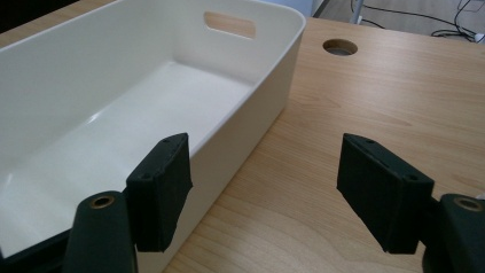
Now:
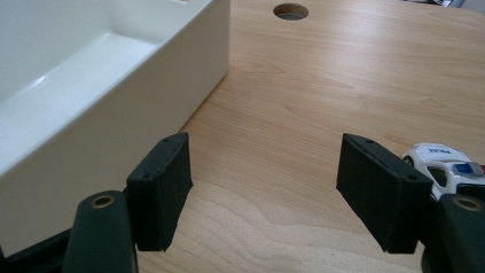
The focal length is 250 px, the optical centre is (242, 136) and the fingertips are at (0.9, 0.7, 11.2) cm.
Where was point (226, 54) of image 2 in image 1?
[289, 88]
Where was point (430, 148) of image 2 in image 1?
out of view
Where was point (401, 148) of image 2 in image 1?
[472, 190]
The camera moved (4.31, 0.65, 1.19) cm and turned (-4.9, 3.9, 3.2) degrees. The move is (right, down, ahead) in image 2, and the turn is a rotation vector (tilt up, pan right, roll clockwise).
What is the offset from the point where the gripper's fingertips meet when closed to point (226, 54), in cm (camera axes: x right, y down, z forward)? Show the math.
Same point in image 1: (289, 88)
Lens distortion: small
Without the rotation = (289, 88) rotated by (4.9, -3.9, -3.2) degrees = (269, 64)
Disparity in x = 269 - 226 = 43 px
Pixels from centre = 269 - 242 = 27 px
Depth = (focal length × move right - pixels from centre × move ahead) / disparity = (250 × 4.31 - 27 × 1.19) / 43 = (1077.5 - 32.13) / 43 = 1045.37 / 43 = 24.3 cm
Right of the camera = (x - centre x) × depth / focal length = (226 - 242) × 24.3 / 250 = -1.6 cm
Down from the camera = (y - centre y) × depth / focal length = (54 - 136) × 24.3 / 250 = -8.0 cm
From the fingertips = (right, down, depth) - fingertips = (-1.6, -8.0, 24.3) - (0.9, 0.7, 11.2) = (-2.5, -8.7, 13.1) cm
Between the fingers? no
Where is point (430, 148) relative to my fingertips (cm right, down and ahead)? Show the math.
Same point in image 1: out of view, so can't triangulate
Depth ≈ 18.6 cm
Right of the camera = (x - centre x) × depth / focal length = (430 - 242) × 18.6 / 250 = 14.0 cm
Down from the camera = (y - centre y) × depth / focal length = (148 - 136) × 18.6 / 250 = 0.9 cm
From the fingertips = (right, down, depth) - fingertips = (14.0, 0.9, 18.6) - (0.9, 0.7, 11.2) = (13.1, 0.2, 7.4) cm
Between the fingers? no
